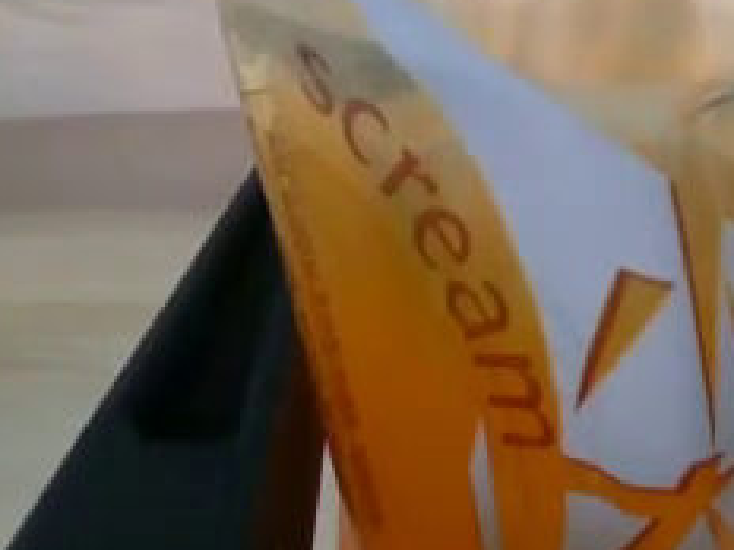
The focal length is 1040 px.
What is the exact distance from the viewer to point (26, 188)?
0.649 m

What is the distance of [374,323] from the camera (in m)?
0.082

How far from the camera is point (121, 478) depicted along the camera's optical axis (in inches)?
3.22

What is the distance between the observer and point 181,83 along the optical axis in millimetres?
700

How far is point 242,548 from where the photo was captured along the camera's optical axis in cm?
7.6

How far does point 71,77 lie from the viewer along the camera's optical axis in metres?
0.728

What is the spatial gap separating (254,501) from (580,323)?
27mm

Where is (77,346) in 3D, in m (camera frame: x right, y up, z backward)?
(-0.124, -0.030, -0.487)

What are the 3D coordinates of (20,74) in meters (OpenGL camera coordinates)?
(-0.234, 0.140, -0.742)

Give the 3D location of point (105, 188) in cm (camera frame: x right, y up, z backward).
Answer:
(-14.7, 5.2, -62.6)

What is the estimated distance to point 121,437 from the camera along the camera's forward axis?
3.36 inches

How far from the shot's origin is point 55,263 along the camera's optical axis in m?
0.558

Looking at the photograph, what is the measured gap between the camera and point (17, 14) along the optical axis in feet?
2.337
